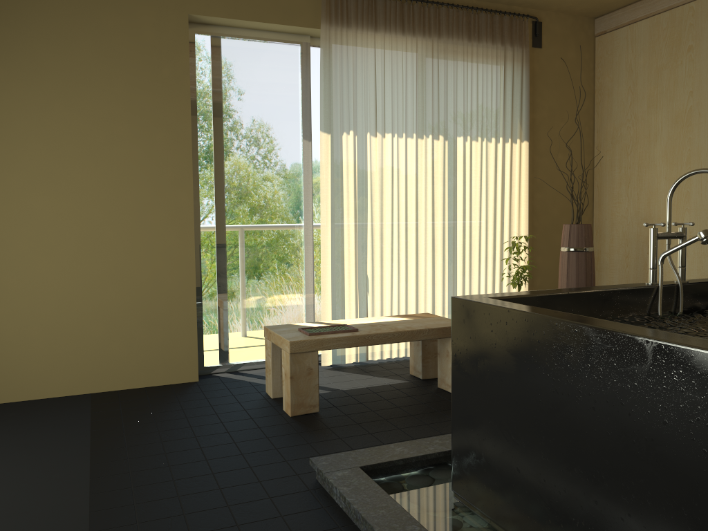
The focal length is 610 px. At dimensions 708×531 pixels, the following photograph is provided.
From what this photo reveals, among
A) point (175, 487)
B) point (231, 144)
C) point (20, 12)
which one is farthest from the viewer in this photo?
point (231, 144)

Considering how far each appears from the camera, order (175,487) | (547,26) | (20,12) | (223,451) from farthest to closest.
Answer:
(547,26) > (20,12) > (223,451) > (175,487)

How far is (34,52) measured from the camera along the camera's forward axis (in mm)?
3490

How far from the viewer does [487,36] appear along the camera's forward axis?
15.1 ft

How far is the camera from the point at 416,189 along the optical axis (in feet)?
14.6

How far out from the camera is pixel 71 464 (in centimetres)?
261

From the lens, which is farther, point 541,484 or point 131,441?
point 131,441

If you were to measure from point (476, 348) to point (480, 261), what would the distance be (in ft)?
8.97

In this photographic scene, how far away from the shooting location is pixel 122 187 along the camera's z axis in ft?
12.2

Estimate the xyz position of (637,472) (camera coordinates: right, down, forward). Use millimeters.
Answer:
(665, 507, 1436)

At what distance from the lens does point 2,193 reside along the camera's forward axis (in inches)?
136

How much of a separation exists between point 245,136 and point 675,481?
3.42 m

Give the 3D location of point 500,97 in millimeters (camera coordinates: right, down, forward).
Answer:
(1116, -1209, 4680)

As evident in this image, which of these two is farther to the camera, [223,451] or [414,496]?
[223,451]

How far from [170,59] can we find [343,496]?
2.86m

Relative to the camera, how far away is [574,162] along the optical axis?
16.6 ft

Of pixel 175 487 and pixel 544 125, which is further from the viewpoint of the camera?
pixel 544 125

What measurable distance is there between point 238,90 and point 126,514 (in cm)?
282

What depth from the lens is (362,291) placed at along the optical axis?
14.2ft

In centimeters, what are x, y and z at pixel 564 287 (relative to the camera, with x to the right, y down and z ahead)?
(144, 21, 419)

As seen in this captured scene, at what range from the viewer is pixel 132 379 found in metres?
3.78

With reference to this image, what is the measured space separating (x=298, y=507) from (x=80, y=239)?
7.39 ft

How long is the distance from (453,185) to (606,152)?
4.66ft
